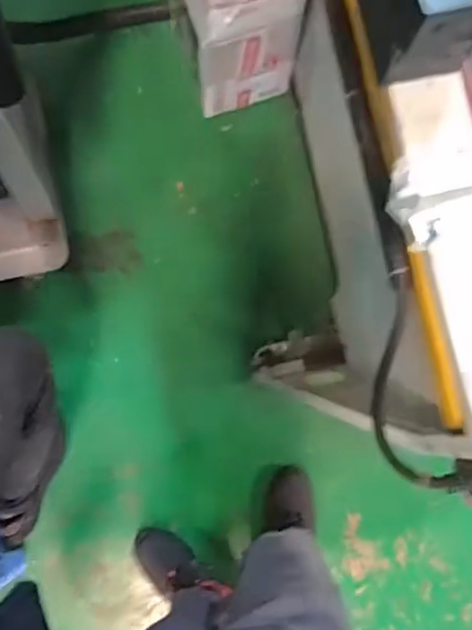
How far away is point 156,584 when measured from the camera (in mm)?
1221

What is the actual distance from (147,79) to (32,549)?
3.598ft

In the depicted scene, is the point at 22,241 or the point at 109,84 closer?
the point at 22,241

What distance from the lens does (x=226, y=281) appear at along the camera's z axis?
1.48 m

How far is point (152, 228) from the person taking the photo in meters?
1.49

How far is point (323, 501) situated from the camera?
4.513 ft

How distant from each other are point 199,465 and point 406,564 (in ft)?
1.65

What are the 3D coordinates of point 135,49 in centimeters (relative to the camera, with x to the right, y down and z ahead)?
(-24.2, -63.1, 150.0)

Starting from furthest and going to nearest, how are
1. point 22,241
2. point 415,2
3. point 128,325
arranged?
point 128,325 → point 22,241 → point 415,2

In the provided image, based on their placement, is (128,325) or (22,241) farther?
(128,325)

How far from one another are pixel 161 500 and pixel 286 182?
0.79 metres

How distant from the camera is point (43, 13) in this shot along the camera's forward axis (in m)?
1.74

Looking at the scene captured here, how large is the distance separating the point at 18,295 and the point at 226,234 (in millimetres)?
505

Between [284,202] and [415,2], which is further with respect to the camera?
[284,202]

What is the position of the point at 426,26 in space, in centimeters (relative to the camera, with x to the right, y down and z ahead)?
(18.4, -28.0, 63.2)

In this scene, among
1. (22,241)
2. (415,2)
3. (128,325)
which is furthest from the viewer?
(128,325)

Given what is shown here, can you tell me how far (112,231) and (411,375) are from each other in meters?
0.77

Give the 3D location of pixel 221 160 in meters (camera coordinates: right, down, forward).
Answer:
(-0.038, -0.367, 1.495)

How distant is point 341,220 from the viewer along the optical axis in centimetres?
137.1

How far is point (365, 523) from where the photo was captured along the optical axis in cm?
136.2

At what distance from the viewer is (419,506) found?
4.422 feet

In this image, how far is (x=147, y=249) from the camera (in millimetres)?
1486

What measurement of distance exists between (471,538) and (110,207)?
1116mm
